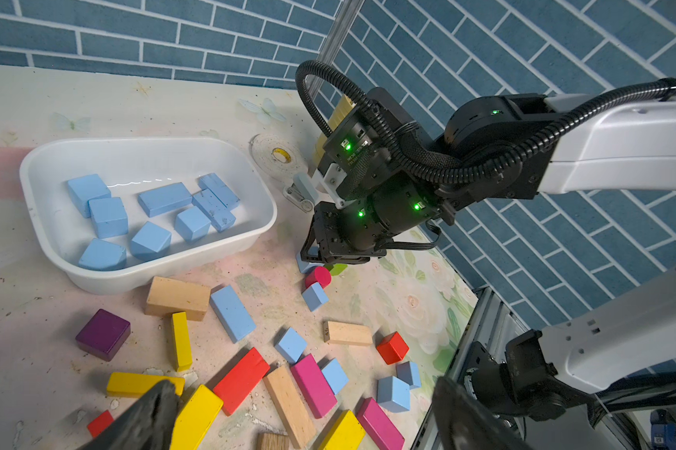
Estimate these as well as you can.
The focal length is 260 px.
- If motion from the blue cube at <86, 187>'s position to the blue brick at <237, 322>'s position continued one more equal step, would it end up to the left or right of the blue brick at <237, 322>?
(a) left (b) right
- b
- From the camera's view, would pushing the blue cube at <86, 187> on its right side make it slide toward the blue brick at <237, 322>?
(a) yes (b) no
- b
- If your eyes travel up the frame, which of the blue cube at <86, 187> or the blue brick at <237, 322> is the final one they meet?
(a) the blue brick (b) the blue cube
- b
